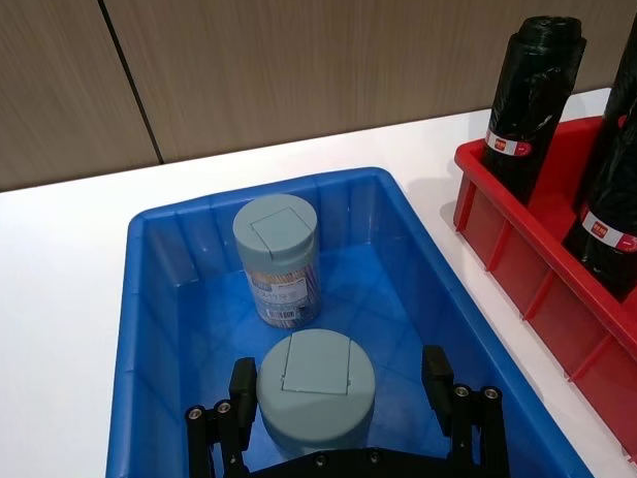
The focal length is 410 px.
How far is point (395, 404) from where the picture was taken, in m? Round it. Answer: 0.23
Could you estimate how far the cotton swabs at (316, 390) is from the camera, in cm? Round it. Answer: 16
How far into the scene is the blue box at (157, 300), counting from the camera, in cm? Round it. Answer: 24
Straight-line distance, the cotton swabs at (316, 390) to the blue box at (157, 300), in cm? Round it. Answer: 12
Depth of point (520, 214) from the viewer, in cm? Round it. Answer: 25
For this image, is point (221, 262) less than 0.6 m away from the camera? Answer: yes
